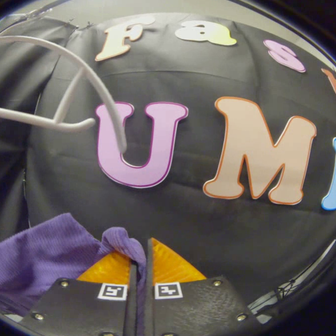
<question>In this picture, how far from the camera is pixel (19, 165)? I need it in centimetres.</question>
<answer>46.4 cm</answer>
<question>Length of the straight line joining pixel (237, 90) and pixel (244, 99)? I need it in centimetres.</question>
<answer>6.4 cm</answer>
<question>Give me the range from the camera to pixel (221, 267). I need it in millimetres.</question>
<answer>412 mm</answer>
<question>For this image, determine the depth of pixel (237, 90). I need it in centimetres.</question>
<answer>38.6 cm</answer>
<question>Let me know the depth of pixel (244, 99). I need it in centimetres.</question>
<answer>35.1 cm</answer>
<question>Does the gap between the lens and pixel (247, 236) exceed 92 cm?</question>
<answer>no</answer>
